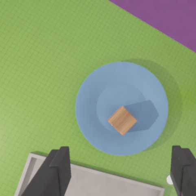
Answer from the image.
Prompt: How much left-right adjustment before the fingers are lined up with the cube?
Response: Right by 2 mm.

